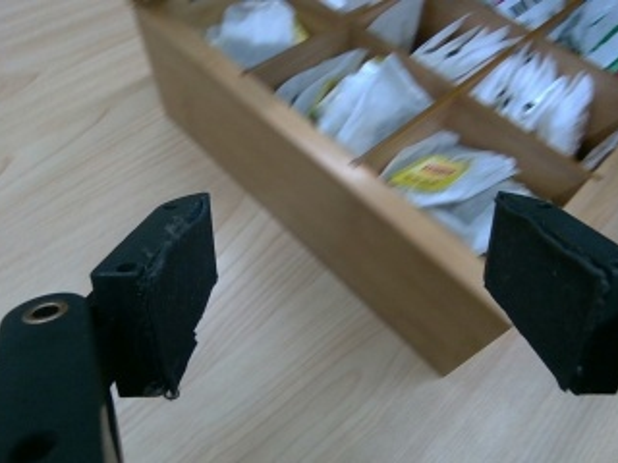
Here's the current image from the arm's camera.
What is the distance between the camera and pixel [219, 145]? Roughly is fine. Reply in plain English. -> Seen from the camera, pixel [219, 145] lies at a depth of 23 centimetres.
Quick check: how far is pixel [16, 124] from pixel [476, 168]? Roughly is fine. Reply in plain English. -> distance from pixel [16, 124] to pixel [476, 168] is roughly 27 centimetres
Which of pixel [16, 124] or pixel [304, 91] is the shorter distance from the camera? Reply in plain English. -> Comparing pixel [16, 124] and pixel [304, 91], the smaller distance from the camera belongs to pixel [304, 91].
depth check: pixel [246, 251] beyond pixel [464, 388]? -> Yes
